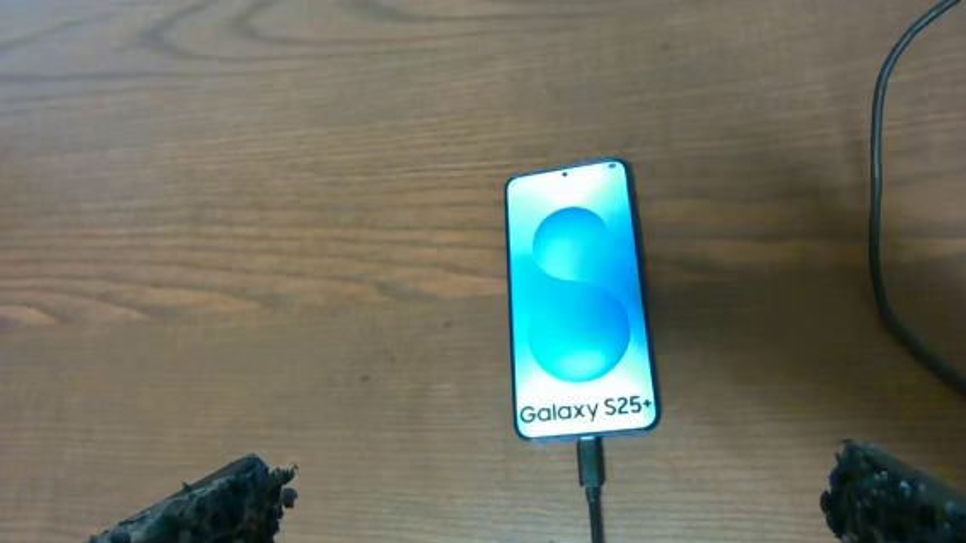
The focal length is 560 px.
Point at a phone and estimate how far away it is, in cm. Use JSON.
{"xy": [586, 393], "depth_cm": 28.6}
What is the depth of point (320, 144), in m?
0.386
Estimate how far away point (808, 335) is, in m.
0.282
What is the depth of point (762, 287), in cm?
29.4
